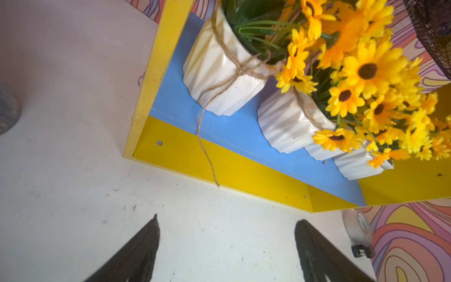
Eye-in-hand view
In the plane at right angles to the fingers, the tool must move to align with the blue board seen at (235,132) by 0.012 m to the right and 0.002 m up.
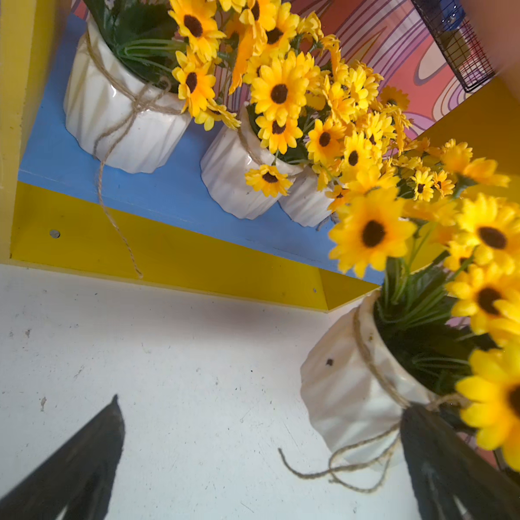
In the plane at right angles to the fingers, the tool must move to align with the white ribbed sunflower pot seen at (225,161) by 0.033 m to the left and 0.038 m up.
